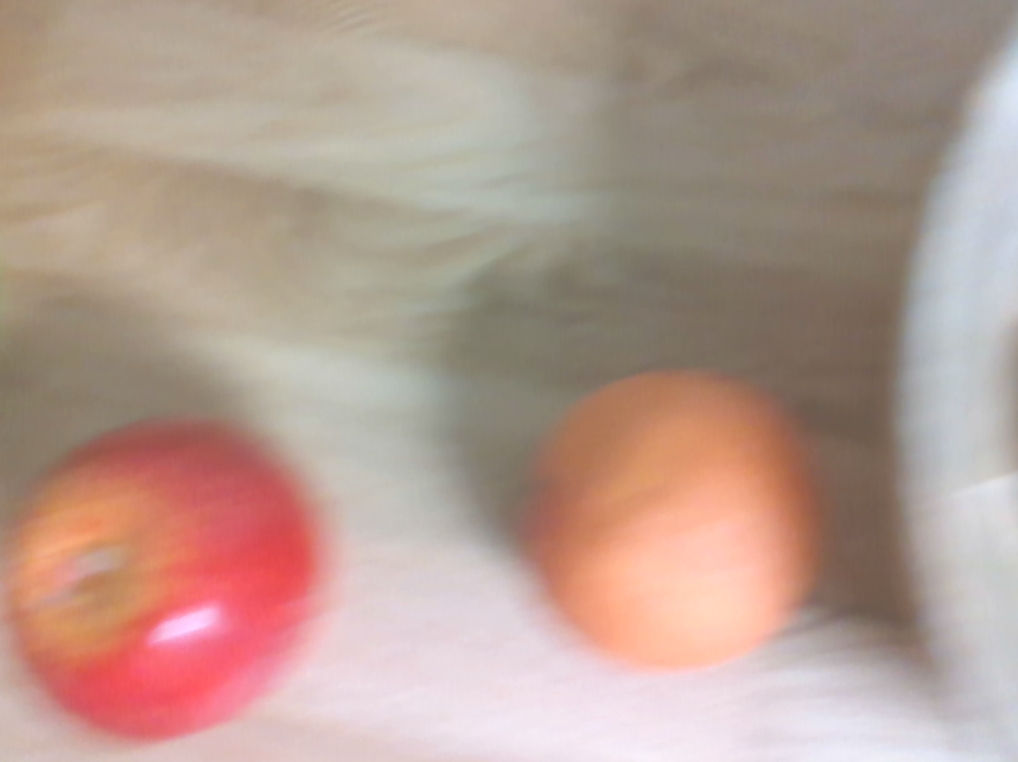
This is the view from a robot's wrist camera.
how wide the orange is? Tell me briefly. -> Edge to edge, the orange spans 0.073 metres.
Estimate the red apple's real width, not how big it looks in the image. Tell me briefly. -> Edge to edge, the red apple spans 0.072 metres.
Estimate depth: the red apple. Tell me briefly. -> In camera coordinates, the red apple has a depth of 0.261 metres.
